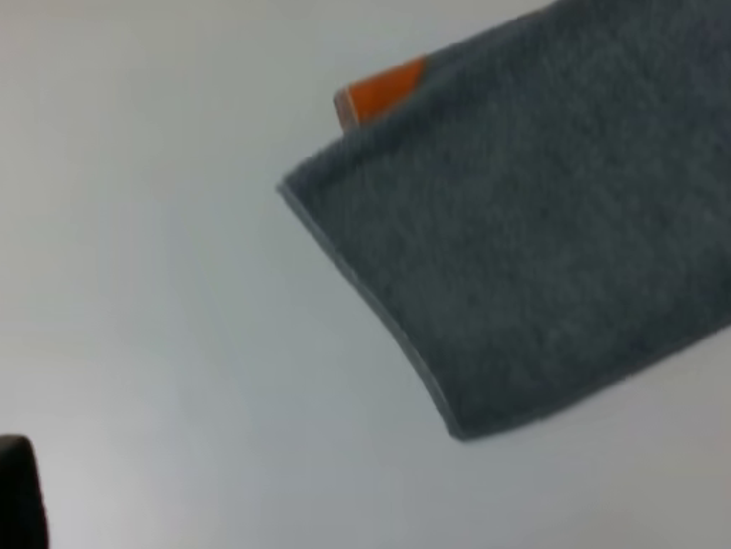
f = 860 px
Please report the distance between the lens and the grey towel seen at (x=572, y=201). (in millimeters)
The depth is 362mm.
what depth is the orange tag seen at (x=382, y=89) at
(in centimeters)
Approximately 37.6cm.
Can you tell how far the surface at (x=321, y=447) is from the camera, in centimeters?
Close to 32.7cm.
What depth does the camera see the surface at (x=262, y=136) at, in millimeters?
The camera is 376mm from the surface at (x=262, y=136).
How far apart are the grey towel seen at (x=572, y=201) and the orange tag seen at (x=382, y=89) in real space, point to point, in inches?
3.7in or so.
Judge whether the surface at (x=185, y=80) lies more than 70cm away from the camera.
No.
